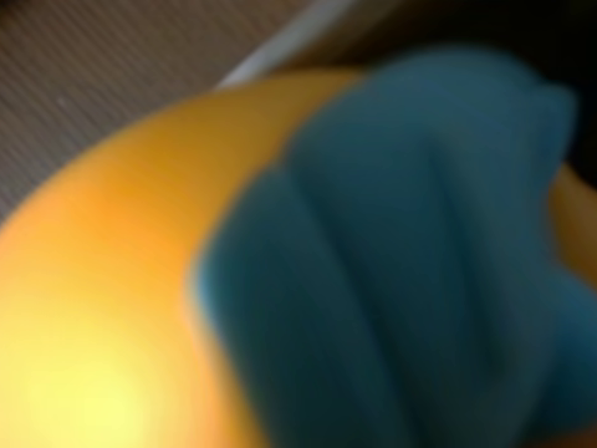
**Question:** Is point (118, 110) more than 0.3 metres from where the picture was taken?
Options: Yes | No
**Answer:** No

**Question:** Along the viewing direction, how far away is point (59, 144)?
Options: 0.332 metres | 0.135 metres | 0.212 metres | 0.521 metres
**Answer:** 0.135 metres

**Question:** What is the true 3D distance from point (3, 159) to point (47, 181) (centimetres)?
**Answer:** 1.8 centimetres.

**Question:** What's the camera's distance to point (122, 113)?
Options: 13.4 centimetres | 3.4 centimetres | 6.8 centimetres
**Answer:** 13.4 centimetres

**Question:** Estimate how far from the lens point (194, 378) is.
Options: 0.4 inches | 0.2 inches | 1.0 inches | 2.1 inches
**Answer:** 2.1 inches

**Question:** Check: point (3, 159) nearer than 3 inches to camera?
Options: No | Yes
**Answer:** No

